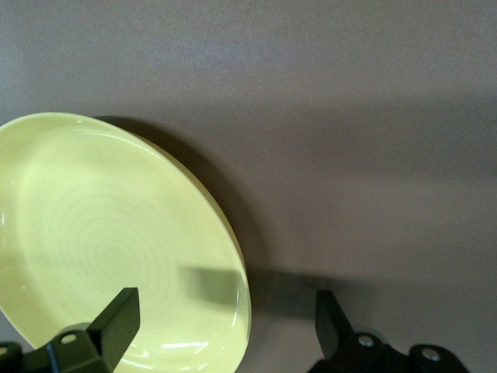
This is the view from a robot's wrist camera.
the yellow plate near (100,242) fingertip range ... 8.4 cm.
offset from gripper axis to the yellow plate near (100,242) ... 7.8 cm left; 2.6 cm up.
